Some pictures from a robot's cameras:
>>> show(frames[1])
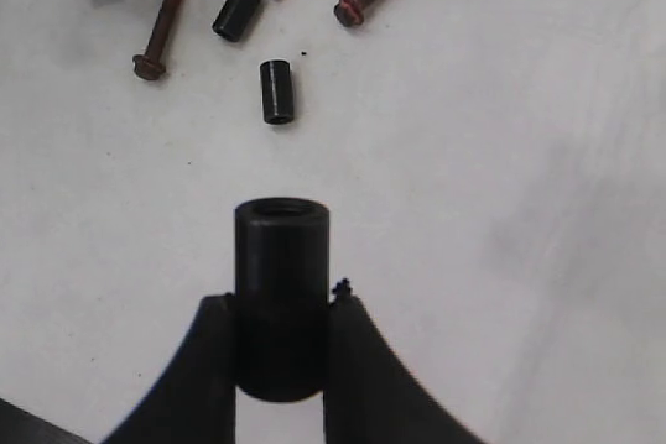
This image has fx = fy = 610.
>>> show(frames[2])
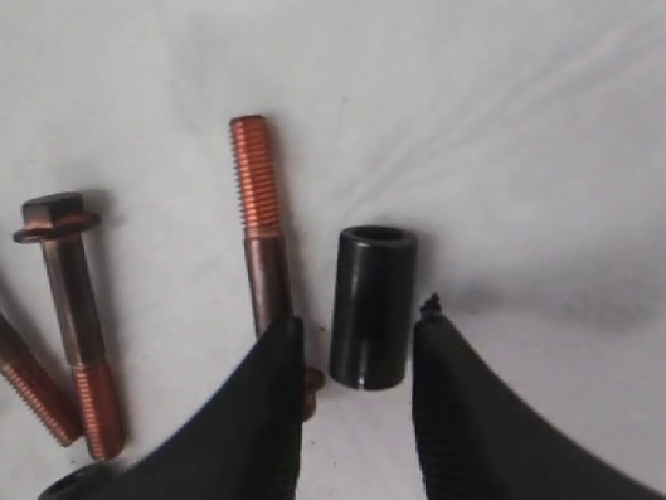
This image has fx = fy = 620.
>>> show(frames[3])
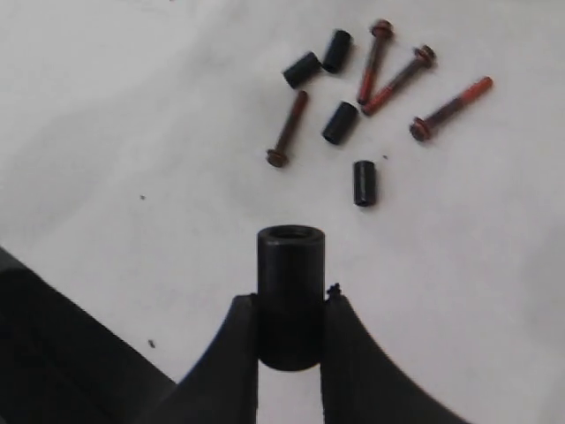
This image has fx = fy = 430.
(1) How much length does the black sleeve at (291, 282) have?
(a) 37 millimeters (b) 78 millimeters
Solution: a
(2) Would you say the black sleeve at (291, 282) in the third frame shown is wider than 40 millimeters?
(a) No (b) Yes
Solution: a
